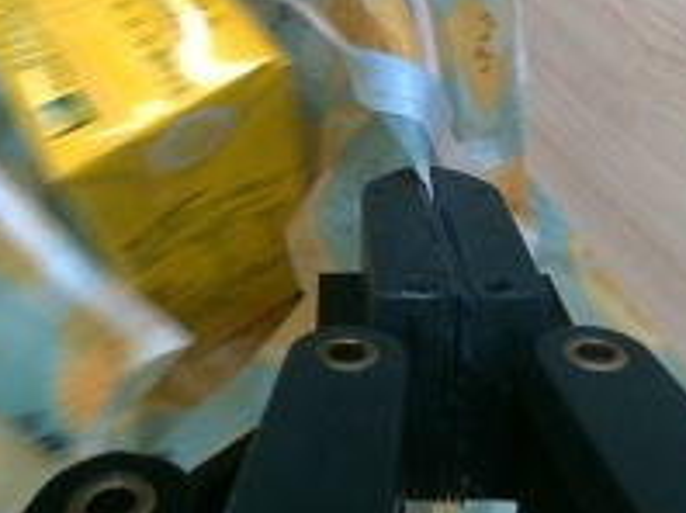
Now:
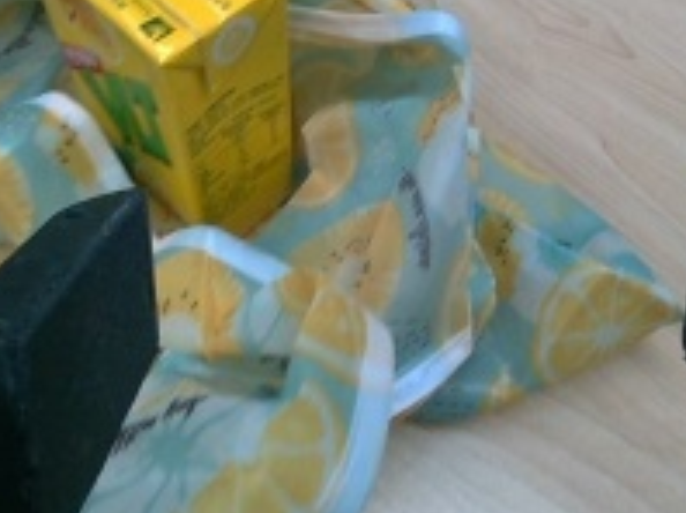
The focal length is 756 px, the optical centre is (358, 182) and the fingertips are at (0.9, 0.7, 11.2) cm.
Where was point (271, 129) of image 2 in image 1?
[269, 231]
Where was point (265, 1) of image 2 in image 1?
[250, 85]
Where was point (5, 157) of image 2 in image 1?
out of view
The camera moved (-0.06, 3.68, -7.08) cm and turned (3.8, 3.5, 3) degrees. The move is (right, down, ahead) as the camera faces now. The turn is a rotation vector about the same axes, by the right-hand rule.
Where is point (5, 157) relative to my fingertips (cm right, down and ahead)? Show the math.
Match in image 1: out of view, so can't triangulate
Depth ≈ 21.0 cm
Right of the camera = (x - centre x) × depth / focal length = (5 - 358) × 21.0 / 756 = -9.8 cm
Down from the camera = (y - centre y) × depth / focal length = (157 - 182) × 21.0 / 756 = -0.7 cm
From the fingertips = (right, down, depth) - fingertips = (-9.8, -0.7, 21.0) - (0.9, 0.7, 11.2) = (-10.7, -1.4, 9.8) cm
Would closing now pinch that exact spot? no
